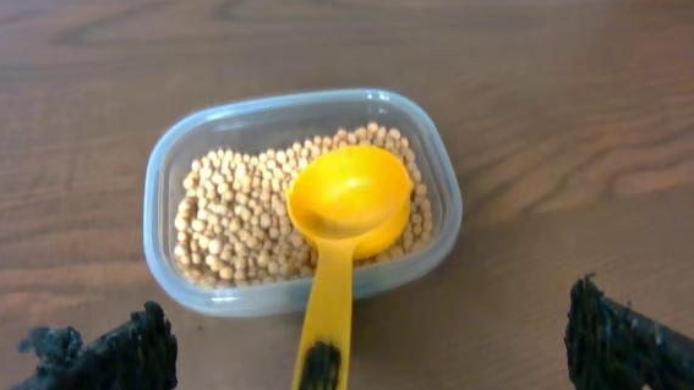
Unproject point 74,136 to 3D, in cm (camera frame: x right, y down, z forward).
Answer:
(-20.7, -4.5, 30.5)

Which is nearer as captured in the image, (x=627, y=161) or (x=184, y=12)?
(x=627, y=161)

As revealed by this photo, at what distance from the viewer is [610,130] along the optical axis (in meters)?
0.33

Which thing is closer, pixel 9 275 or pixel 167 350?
pixel 167 350

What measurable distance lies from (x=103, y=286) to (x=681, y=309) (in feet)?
1.23

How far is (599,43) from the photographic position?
1.260 ft

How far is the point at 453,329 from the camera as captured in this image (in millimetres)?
245

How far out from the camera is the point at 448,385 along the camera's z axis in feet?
0.75

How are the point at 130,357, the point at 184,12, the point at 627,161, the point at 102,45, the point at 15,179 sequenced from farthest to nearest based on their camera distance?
the point at 184,12 > the point at 102,45 > the point at 627,161 > the point at 15,179 > the point at 130,357

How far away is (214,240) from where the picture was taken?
0.21 m

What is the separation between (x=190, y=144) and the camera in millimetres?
228

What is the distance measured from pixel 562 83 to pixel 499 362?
256 mm

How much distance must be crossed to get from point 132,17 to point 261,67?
0.14m

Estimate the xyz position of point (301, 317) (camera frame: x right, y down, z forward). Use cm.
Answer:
(-2.8, 7.6, 24.6)

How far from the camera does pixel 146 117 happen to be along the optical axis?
0.32m

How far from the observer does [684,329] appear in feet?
0.82

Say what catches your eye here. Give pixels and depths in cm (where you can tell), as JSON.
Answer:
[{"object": "clear rounded-rectangle tub", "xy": [153, 242]}, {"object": "bright yellow scoop", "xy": [350, 198], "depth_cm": 22.8}, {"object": "beans", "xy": [234, 217], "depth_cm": 22.7}]

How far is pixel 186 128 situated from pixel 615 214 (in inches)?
11.88
